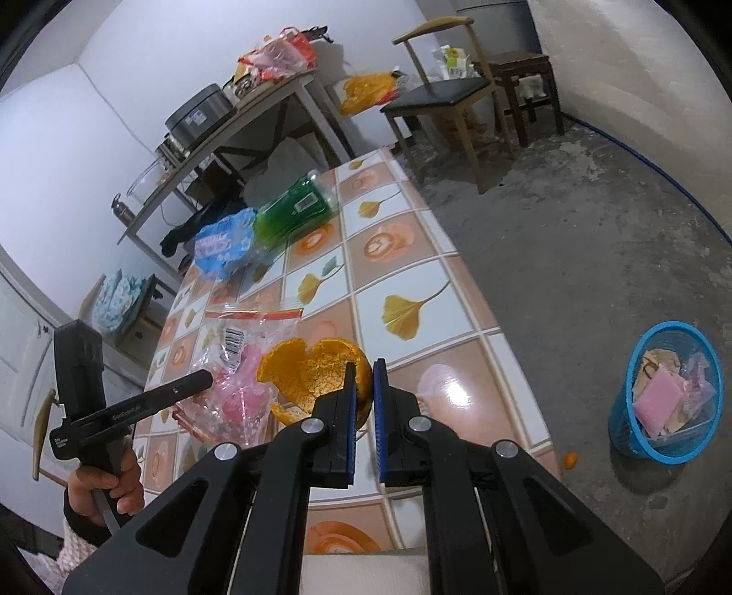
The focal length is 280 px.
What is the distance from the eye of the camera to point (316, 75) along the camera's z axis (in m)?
1.581

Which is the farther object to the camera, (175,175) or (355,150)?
(355,150)

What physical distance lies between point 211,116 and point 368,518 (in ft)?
3.942

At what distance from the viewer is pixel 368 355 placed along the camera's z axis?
235mm

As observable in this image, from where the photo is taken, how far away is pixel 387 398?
0.299 feet

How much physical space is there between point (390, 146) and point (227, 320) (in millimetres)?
1636

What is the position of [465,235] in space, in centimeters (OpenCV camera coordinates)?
(36.0, -23.4, 92.6)

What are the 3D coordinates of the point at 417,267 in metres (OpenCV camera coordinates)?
(0.052, -0.033, 0.267)

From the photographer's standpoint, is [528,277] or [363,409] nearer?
[363,409]

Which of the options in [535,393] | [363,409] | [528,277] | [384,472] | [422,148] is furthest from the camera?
[422,148]

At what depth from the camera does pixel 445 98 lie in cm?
77.2

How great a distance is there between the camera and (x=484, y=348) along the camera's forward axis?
0.189 metres

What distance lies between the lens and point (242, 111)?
28.62 inches

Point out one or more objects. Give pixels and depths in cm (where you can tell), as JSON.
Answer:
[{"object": "chair", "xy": [449, 92], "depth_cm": 80.6}, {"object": "small orange scrap", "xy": [570, 459], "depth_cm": 39.8}, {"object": "orange peel", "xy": [316, 375], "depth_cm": 12.2}, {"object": "blue trash basket", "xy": [666, 389]}]

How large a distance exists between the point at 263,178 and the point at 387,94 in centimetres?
96.4

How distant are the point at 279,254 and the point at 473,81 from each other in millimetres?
1059

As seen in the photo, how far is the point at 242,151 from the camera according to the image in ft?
5.444

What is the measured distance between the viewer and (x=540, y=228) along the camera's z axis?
2.544ft
